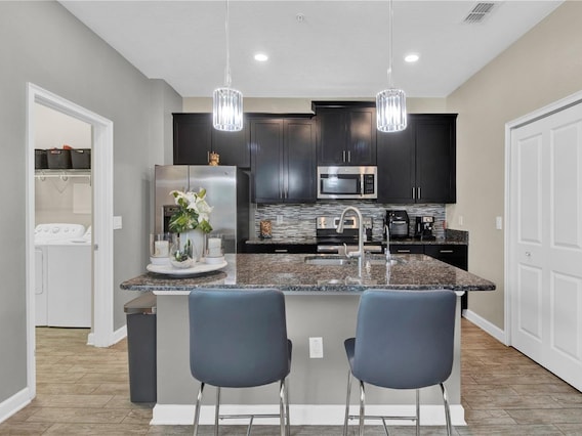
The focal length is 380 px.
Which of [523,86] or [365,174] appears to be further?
[365,174]

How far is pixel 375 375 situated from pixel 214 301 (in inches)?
29.2

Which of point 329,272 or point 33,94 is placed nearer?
point 329,272

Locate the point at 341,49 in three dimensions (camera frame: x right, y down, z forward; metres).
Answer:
(0.47, -1.54, 3.42)

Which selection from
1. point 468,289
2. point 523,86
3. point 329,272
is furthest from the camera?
point 523,86

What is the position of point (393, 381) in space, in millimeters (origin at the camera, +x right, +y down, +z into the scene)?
(429, 680, 1549)

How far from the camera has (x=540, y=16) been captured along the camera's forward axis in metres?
2.82

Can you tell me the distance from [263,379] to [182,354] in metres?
0.76

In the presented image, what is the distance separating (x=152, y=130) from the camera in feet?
14.1

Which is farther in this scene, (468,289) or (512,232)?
(512,232)

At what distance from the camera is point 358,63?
373cm

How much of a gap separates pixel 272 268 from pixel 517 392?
6.25 feet

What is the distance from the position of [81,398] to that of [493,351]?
127 inches

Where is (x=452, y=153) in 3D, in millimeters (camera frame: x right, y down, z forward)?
(2012, -810, 4610)

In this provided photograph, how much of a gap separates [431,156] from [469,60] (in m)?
1.27

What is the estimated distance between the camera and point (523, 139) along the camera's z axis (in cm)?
317

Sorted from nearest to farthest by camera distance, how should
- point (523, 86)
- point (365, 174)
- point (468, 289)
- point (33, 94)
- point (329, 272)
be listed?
point (468, 289)
point (329, 272)
point (33, 94)
point (523, 86)
point (365, 174)

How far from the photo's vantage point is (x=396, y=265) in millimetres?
2414

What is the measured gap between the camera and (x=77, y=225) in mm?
4623

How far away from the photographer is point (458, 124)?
452 centimetres

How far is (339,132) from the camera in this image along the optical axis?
464 centimetres

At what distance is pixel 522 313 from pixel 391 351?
2.27m

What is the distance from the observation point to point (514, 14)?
2780mm
